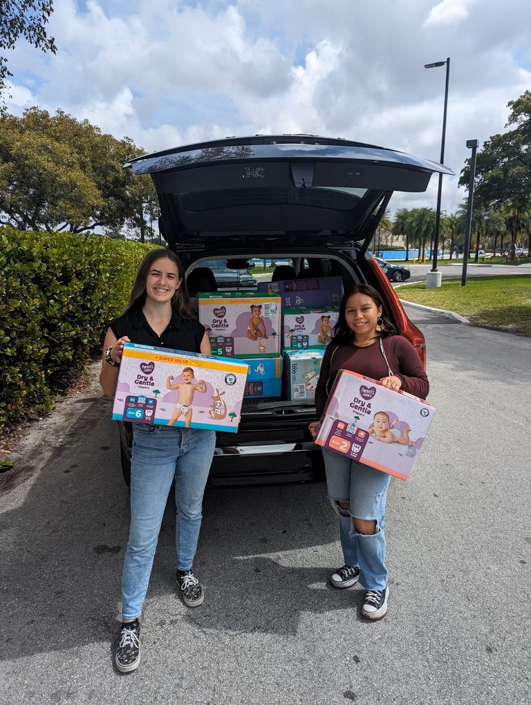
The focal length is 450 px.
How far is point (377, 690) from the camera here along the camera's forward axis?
69.4 inches

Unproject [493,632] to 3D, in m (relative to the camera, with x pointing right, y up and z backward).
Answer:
(1.03, -1.27, -2.03)

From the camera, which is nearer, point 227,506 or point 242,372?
point 242,372

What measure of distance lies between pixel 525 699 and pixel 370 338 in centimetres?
154

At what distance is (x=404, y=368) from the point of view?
208cm

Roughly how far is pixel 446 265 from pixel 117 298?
149ft

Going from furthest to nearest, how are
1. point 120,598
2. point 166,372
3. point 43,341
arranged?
point 43,341
point 120,598
point 166,372

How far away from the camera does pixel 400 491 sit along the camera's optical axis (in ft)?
10.7

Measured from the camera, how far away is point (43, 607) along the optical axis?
2.17 meters

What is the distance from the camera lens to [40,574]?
239cm

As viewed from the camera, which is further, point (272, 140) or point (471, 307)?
point (471, 307)

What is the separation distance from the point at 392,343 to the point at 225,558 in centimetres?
154

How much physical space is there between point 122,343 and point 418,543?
6.78ft

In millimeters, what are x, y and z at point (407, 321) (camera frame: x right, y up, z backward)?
(917, 198, -2896)

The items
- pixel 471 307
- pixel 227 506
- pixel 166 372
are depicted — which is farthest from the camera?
pixel 471 307

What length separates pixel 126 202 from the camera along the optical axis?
27.9 meters

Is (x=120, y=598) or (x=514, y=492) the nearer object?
(x=120, y=598)

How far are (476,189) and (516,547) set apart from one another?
2656 cm

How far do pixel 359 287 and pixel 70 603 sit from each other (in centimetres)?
208

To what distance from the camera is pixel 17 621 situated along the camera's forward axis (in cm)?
209

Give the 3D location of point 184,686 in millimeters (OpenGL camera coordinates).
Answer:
(-322, -1325, -1780)

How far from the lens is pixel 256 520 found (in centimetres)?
293

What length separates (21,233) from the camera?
4336 mm
